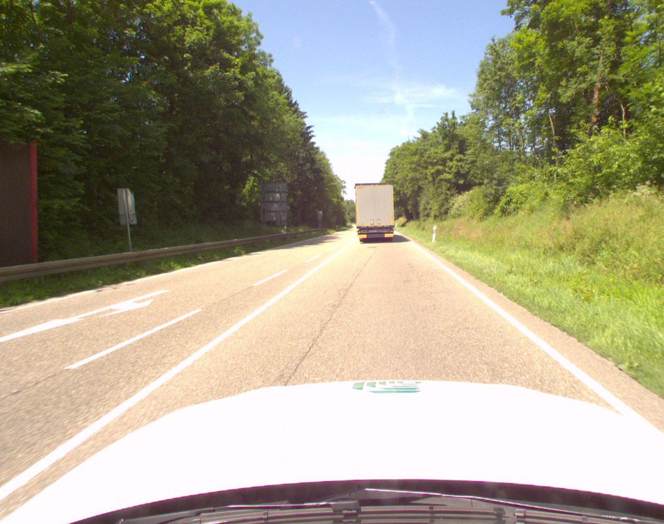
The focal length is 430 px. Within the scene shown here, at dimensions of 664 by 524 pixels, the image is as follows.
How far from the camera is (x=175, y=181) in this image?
24.8 m

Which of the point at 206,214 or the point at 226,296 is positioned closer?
the point at 226,296

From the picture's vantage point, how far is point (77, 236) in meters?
17.2

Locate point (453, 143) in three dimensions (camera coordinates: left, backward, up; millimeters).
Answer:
(-14423, -48043, 13712)

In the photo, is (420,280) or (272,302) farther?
(420,280)

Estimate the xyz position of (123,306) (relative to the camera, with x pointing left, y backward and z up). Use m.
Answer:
(3.96, -9.04, -0.80)

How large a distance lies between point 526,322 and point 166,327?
17.4ft

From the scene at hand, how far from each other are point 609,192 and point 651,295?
721 cm

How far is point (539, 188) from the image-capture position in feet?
61.5

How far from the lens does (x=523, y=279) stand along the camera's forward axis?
920 centimetres

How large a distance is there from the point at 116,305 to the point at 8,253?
584 centimetres

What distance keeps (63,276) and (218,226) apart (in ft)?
58.4

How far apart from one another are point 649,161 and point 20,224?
17.9 metres

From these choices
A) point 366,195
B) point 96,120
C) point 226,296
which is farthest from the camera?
point 366,195

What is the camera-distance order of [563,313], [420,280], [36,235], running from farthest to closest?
[36,235] → [420,280] → [563,313]

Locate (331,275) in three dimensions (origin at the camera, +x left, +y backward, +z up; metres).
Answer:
(-0.08, -12.30, -0.33)

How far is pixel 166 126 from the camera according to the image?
20.2 meters

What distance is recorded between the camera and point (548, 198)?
1929cm

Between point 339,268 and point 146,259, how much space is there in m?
6.77

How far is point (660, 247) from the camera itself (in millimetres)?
7629

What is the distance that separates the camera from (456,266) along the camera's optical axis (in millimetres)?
13603

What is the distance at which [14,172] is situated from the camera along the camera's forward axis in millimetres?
12678

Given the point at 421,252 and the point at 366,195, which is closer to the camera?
the point at 421,252
